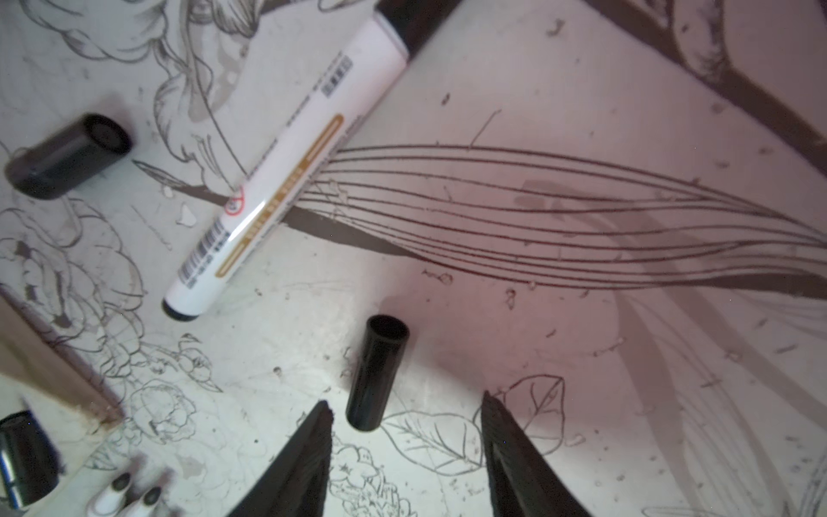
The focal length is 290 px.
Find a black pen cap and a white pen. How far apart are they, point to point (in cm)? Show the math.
Black pen cap: at (386, 332), depth ≈ 9.3 cm
White pen: at (392, 36), depth ≈ 6.9 cm
Difference in the image plane ≈ 7.2 cm
Depth difference = 9.3 − 6.9 = 2.4 cm
Total distance = √(difference in the image plane² + depth difference²) = √(7.2² + 2.4²) = 7.6 cm
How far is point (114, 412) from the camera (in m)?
0.123
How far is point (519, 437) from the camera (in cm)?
7.5
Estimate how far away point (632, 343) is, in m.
0.088
